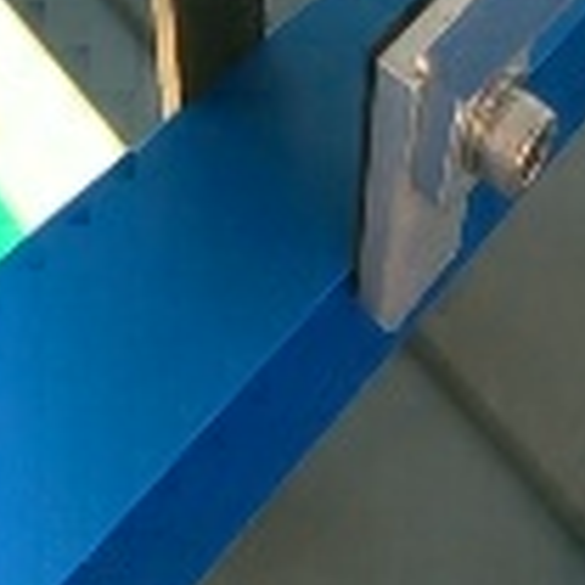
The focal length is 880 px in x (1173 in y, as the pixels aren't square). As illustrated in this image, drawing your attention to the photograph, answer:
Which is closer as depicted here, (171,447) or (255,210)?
(171,447)

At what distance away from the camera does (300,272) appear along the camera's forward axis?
14.5 cm

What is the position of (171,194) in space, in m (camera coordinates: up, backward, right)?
(0.013, -0.153, -0.021)

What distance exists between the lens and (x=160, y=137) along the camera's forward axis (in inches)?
6.28

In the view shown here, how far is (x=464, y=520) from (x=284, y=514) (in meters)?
0.080

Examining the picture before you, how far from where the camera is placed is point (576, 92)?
0.210 m

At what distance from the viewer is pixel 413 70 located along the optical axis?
11.9 centimetres

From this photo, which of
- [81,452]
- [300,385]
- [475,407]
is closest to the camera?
[81,452]

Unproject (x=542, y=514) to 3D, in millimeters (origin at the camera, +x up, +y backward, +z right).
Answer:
(-75, -392, 111)

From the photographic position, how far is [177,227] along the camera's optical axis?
149 millimetres

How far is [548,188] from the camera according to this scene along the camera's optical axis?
0.389 metres

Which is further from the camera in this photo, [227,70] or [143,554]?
[227,70]

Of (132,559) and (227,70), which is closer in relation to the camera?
(132,559)

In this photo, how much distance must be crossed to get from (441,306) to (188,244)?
0.282 meters

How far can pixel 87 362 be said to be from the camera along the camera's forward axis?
0.437 feet

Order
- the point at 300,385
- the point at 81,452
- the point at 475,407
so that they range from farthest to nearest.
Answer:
the point at 475,407 > the point at 300,385 > the point at 81,452

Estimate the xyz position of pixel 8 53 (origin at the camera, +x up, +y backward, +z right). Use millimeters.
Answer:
(85, -414, -135)

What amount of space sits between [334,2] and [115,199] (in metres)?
0.060

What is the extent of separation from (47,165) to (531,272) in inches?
8.51

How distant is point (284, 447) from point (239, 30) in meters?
0.059

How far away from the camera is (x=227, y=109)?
0.164 m

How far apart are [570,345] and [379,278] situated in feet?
0.876

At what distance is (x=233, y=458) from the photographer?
0.468ft
